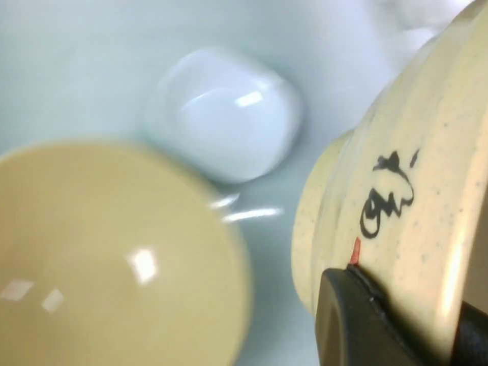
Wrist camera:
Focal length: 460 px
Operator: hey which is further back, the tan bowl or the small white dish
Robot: small white dish
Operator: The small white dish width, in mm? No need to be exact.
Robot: 145
